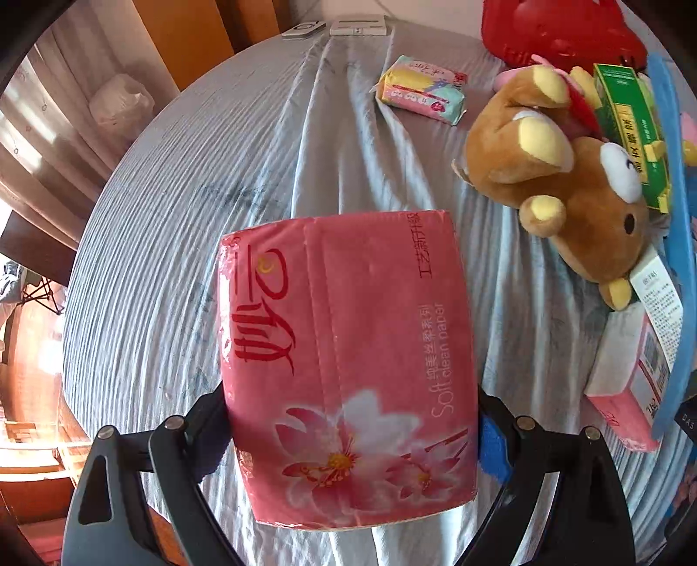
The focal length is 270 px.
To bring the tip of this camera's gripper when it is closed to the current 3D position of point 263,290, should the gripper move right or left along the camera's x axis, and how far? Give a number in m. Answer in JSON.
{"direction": "left", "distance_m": 0.028}

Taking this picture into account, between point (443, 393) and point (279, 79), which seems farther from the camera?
point (279, 79)

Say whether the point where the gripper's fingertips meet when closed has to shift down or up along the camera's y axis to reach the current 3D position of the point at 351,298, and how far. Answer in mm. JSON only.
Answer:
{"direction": "up", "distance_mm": 33}

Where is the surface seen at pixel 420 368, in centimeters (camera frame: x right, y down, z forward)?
(2.4, 2.4, 8.4)

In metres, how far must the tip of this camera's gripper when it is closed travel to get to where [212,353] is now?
0.092

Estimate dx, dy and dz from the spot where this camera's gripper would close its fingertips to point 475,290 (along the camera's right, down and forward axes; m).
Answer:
(0.084, -0.037, 0.030)

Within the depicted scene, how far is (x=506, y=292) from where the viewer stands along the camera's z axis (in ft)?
0.514

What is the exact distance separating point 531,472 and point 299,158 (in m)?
0.239

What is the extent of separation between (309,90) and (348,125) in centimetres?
9.3

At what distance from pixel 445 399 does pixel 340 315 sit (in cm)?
4.6

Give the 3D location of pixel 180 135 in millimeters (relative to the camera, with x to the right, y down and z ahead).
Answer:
(-204, -195, 238)

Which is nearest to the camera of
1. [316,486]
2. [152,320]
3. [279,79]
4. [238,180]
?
[316,486]

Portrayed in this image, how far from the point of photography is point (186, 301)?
0.169m

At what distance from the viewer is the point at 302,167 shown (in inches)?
7.70

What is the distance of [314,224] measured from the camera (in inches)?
3.69

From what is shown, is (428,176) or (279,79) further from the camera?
(279,79)

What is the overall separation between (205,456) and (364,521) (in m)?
0.063

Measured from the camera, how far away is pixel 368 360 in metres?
0.085

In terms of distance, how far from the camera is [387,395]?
0.271ft

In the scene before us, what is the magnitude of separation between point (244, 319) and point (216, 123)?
0.905 feet

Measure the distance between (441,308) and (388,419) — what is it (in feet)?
0.137

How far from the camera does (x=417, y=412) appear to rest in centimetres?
8.1

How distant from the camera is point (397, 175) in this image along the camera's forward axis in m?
0.185

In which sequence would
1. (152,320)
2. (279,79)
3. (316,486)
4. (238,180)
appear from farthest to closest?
(279,79), (238,180), (152,320), (316,486)

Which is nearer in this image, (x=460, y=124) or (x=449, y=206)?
(x=449, y=206)

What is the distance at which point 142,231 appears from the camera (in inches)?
7.67

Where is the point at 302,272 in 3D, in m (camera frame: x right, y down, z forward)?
(-0.015, -0.008, 0.090)
